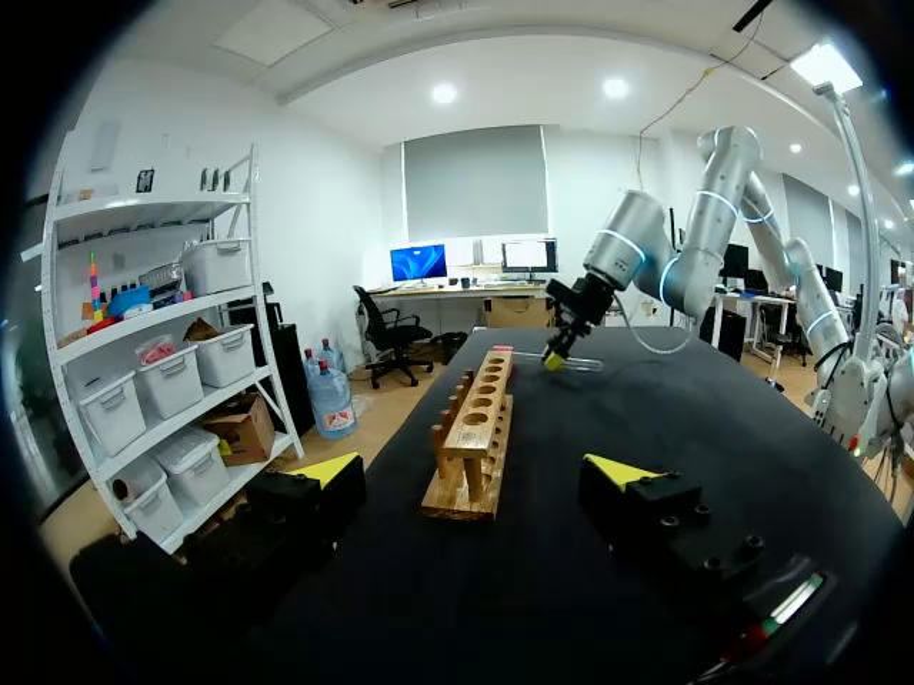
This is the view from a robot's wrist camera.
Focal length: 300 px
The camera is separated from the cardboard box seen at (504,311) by 207 cm.
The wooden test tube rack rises 9 cm from the tabletop.
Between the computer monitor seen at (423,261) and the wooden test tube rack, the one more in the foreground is the wooden test tube rack.
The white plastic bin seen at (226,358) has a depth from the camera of 101 cm.
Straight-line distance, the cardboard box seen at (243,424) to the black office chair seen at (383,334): 135 cm.
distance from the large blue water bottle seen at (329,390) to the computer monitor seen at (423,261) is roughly 181 cm
